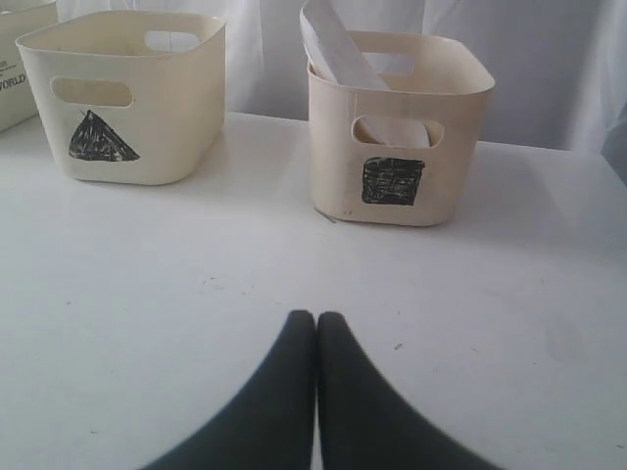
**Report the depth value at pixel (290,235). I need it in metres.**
0.461 metres.

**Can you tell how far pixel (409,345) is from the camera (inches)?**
13.7 inches.

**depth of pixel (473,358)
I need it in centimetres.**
34.2 centimetres.

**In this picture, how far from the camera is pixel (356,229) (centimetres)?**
47.1 centimetres.

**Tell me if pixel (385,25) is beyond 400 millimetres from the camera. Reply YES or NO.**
YES.

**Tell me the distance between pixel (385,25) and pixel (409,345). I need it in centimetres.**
50.6 centimetres.

